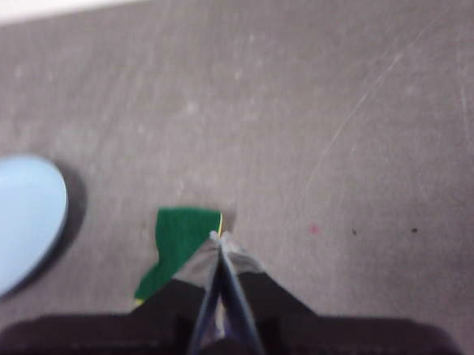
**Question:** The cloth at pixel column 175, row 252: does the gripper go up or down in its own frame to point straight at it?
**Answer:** down

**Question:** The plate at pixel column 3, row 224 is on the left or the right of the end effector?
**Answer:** left

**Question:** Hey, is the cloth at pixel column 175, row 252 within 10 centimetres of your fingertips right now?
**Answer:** No

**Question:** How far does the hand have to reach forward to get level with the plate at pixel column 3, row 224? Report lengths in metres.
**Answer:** 0.278

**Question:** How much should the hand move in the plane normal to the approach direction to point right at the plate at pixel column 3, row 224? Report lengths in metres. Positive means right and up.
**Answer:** (-0.262, -0.146)

